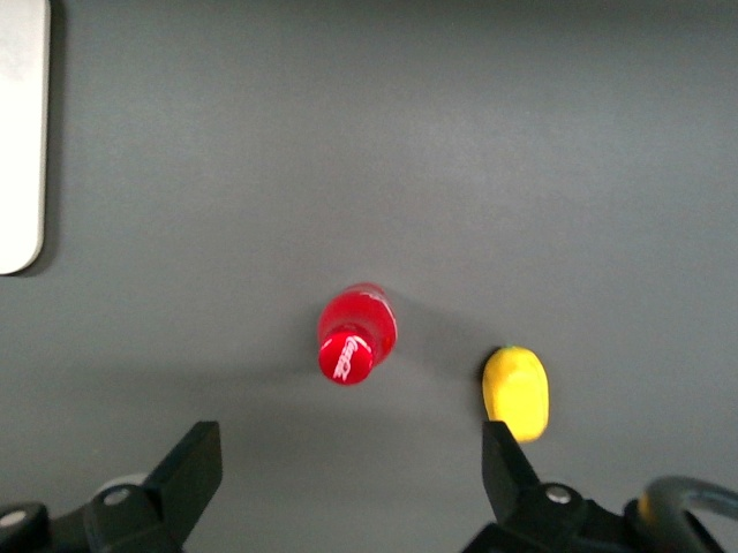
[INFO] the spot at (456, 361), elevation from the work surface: 0.0 centimetres.
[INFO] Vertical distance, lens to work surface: 39.2 centimetres.
